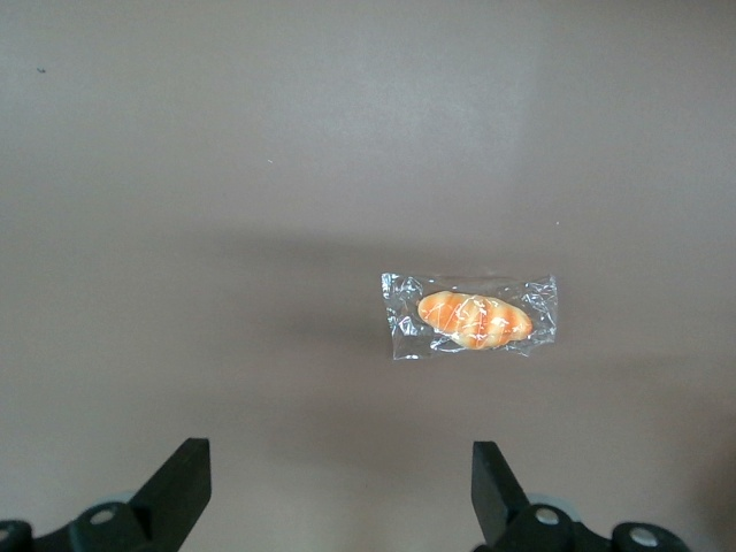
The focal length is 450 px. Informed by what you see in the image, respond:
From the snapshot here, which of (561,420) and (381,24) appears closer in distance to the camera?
(381,24)

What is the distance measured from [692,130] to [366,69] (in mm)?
353

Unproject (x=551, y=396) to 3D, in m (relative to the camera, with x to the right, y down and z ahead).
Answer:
(0.225, 0.142, 0.555)

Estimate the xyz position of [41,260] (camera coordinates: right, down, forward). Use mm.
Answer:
(-384, -26, 517)

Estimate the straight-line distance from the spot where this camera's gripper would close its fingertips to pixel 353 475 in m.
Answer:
0.470

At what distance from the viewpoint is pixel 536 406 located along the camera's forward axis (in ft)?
1.834

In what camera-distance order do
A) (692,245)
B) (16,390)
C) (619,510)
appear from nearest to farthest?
(692,245) < (16,390) < (619,510)

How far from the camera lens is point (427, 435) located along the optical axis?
1.872 feet

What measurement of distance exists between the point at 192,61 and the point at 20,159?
223 millimetres

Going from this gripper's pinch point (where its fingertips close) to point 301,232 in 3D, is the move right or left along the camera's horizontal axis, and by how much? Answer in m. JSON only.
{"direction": "left", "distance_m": 0.067}

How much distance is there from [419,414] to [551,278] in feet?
0.758

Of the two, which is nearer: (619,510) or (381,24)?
(381,24)

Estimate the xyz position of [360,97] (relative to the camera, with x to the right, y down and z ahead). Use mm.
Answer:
(-12, -196, 469)

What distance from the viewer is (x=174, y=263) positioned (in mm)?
517

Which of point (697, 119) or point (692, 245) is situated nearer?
point (697, 119)

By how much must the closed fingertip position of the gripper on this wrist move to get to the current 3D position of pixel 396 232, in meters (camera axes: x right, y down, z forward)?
(0.040, -0.109, 0.342)

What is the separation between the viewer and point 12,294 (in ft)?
1.730

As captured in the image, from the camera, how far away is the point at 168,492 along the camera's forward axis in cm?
11.6

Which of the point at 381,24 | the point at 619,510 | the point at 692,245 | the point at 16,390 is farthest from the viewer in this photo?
the point at 619,510

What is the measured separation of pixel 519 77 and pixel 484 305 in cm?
24.3

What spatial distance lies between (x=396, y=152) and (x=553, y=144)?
6.69 inches

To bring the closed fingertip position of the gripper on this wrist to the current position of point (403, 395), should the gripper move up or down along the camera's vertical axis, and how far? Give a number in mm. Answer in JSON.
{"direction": "down", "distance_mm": 88}

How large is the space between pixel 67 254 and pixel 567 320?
592 millimetres

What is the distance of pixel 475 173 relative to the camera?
0.488m

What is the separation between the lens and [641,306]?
1.719ft

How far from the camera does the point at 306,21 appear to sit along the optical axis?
0.452 m

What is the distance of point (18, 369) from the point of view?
1.809 ft
